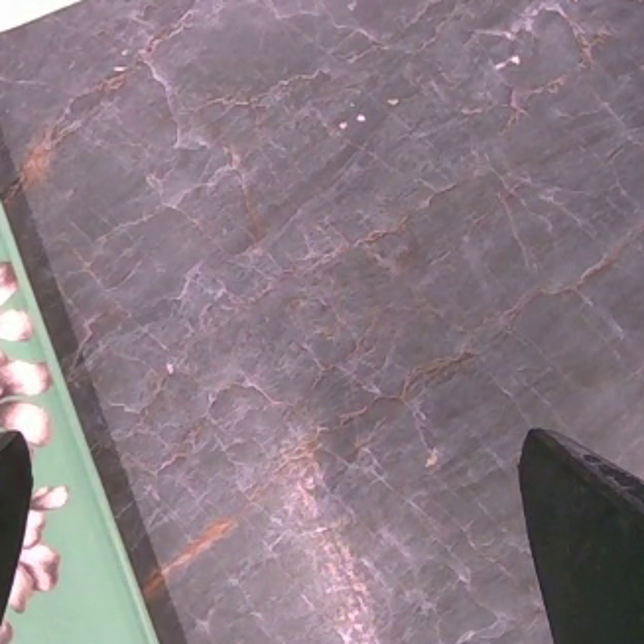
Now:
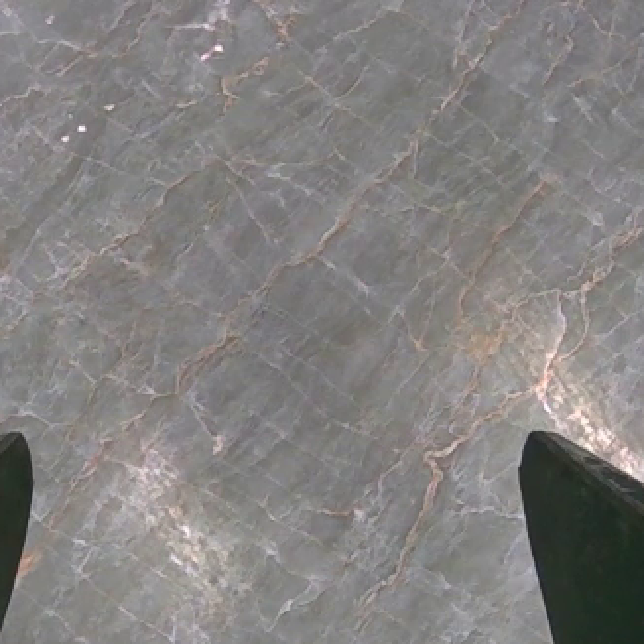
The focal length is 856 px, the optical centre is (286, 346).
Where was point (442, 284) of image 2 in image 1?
out of view
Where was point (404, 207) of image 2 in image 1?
out of view
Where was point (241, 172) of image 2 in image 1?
[513, 189]
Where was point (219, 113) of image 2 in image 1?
[503, 125]
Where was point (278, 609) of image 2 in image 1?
[458, 637]
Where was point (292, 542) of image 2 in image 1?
[487, 574]
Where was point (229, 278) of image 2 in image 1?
[478, 294]
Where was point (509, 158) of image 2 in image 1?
out of view
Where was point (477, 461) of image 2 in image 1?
out of view
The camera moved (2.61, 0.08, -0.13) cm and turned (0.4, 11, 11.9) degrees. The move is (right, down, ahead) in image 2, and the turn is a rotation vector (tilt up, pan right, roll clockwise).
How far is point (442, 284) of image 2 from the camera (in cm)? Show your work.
In image 1: out of view, so can't triangulate
Estimated depth ≈ 32.2 cm
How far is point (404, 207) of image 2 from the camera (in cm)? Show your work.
In image 1: out of view, so can't triangulate
Estimated depth ≈ 32.4 cm
